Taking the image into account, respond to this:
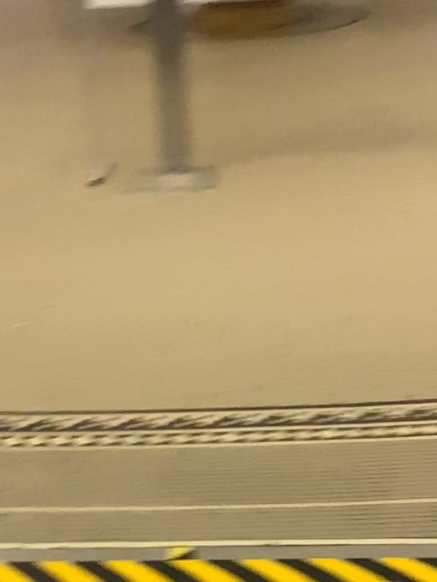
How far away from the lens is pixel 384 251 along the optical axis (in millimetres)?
4266

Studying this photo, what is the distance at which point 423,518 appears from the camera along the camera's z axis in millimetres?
2529

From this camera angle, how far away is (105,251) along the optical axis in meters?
4.40

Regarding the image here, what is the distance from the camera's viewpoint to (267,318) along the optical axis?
3.68 metres

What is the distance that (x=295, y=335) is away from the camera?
3538 mm

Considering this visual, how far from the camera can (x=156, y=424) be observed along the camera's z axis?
302 centimetres

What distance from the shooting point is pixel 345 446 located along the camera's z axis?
2.86 meters
